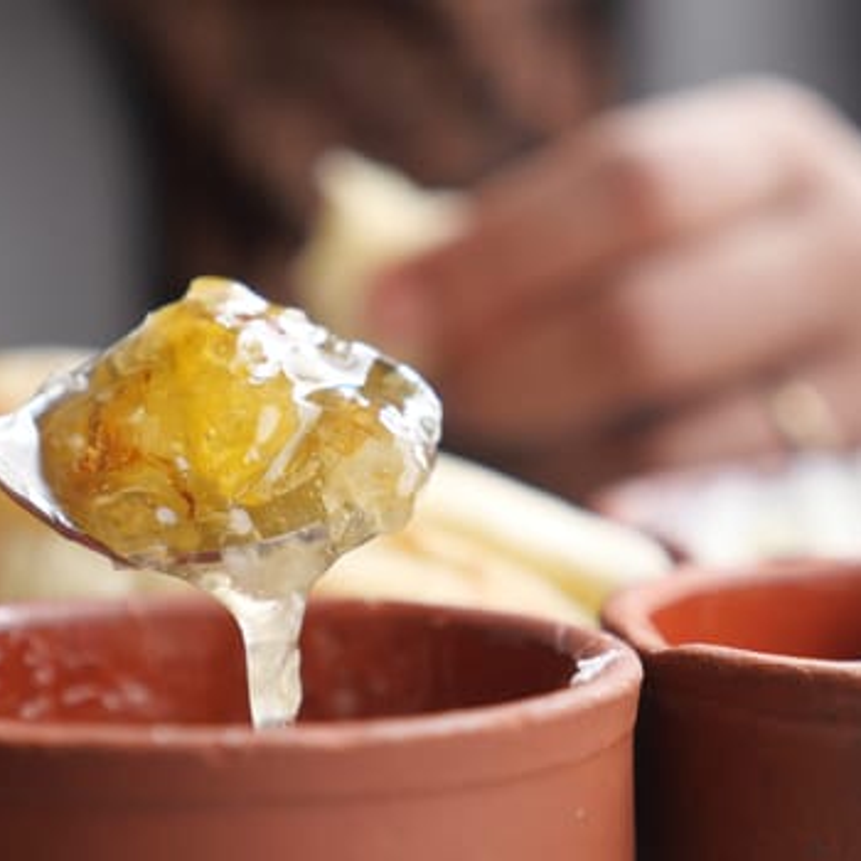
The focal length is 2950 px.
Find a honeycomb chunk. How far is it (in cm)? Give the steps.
Position in the image: (237, 436)
Opposite edges: (45, 441), (439, 426)
Size in the image = sqrt((439 - 45)^2 + (441 - 426)^2) = 394 px
True size ≈ 4.0 cm
Depth = focal length * true size / size in the image = 2950 * 4.0 / 394 = 29.9 cm
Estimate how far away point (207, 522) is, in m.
0.30
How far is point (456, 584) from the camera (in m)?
0.38
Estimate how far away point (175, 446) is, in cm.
29.6
